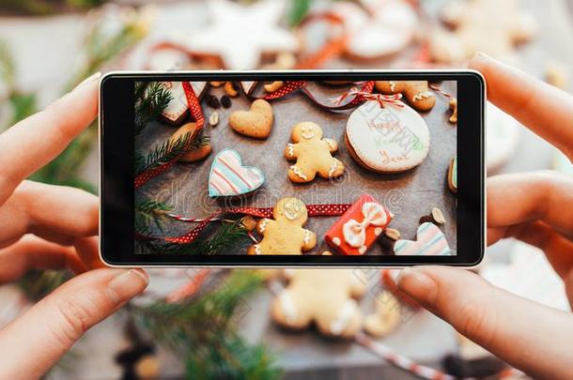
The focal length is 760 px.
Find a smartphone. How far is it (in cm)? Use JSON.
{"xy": [291, 169], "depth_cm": 29.1}
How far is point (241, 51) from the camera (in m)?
0.41
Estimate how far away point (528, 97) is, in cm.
30.1
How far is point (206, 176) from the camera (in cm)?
29.2
